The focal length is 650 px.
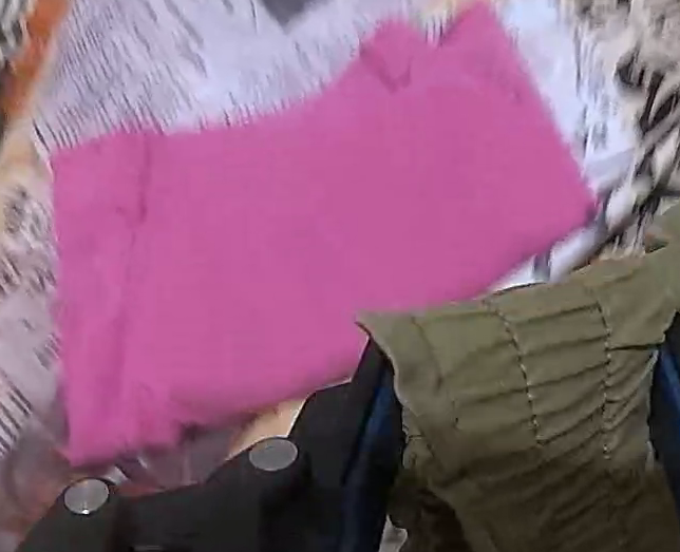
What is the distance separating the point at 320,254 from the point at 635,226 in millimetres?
126

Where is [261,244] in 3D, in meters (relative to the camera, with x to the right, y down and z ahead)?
(-0.035, -0.013, 0.287)

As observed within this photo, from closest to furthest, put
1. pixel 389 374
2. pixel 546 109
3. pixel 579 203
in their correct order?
pixel 389 374 → pixel 579 203 → pixel 546 109

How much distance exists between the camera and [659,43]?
9.30 inches

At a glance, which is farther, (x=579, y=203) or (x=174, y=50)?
(x=174, y=50)

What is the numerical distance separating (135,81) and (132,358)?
0.565ft

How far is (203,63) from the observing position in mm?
362

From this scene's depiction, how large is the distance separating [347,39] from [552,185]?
0.187 m

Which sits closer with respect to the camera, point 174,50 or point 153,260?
point 153,260

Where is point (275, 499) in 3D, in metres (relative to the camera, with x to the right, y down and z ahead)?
(-0.010, 0.029, 0.081)

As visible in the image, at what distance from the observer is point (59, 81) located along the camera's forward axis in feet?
1.297

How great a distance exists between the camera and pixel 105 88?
37.3cm

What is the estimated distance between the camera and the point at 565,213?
210 mm

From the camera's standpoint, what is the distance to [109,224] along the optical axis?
321 mm

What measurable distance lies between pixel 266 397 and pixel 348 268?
0.197 feet

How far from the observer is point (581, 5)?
0.305 metres

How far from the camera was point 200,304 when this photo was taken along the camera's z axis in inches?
11.05

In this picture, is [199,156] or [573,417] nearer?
[573,417]

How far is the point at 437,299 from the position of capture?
0.222m

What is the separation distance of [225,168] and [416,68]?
110mm

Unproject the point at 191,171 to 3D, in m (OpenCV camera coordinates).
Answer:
(-0.078, -0.050, 0.327)

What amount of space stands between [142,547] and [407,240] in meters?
0.181

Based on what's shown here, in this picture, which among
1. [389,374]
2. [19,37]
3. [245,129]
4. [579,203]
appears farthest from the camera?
[19,37]
